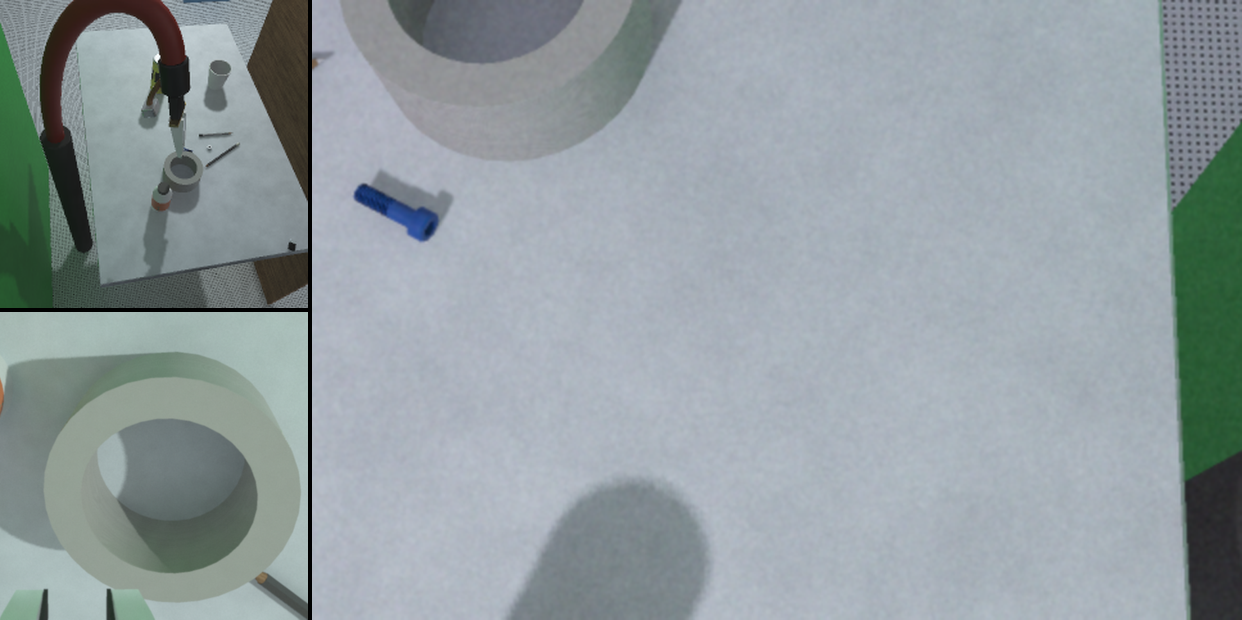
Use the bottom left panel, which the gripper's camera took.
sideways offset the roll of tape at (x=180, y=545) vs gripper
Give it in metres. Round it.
right by 0.05 metres
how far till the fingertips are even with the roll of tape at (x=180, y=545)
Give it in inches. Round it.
4 inches
